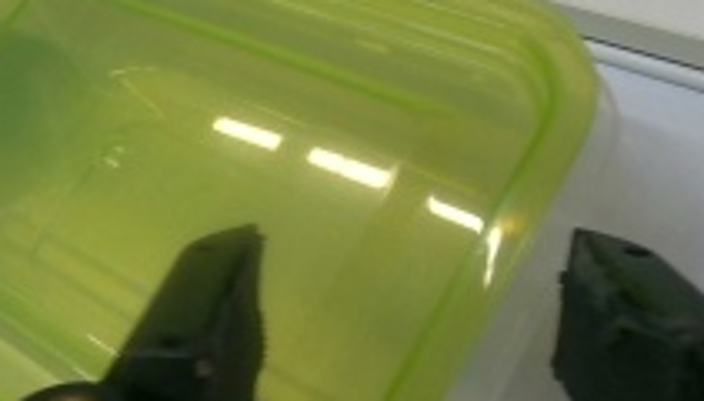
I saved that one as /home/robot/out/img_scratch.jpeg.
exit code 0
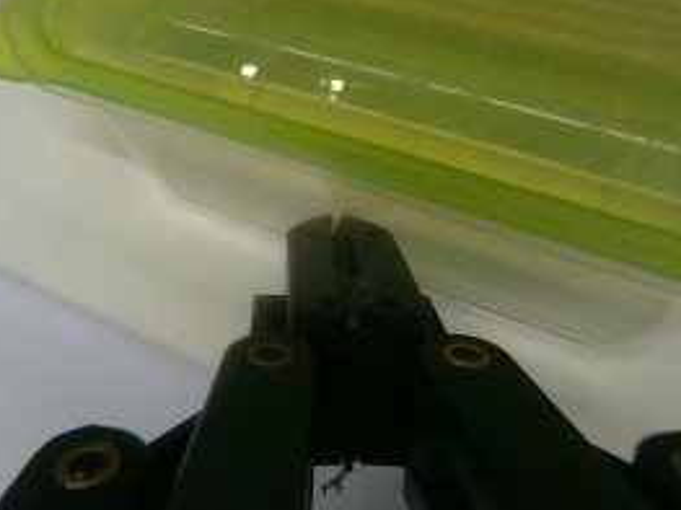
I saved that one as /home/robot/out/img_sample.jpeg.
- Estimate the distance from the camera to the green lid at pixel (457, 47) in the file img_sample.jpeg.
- Maybe 17.6 centimeters.
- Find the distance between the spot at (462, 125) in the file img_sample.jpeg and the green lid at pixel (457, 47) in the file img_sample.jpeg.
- Straight line: 2.8 centimeters.
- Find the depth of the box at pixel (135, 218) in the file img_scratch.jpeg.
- Roughly 18.3 centimeters from the viewpoint.
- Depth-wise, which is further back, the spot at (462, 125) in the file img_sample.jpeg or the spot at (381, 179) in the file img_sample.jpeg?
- That would be the spot at (462, 125) in the file img_sample.jpeg.
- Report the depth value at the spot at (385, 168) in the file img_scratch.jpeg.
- The depth is 17.4 centimeters.
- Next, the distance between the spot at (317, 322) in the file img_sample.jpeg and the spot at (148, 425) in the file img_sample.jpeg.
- Best guess: 6.8 centimeters.
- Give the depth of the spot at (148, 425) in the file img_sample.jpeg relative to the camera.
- Approximately 12.4 centimeters.
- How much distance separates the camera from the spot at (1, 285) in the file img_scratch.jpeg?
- Its depth is about 18.3 centimeters.
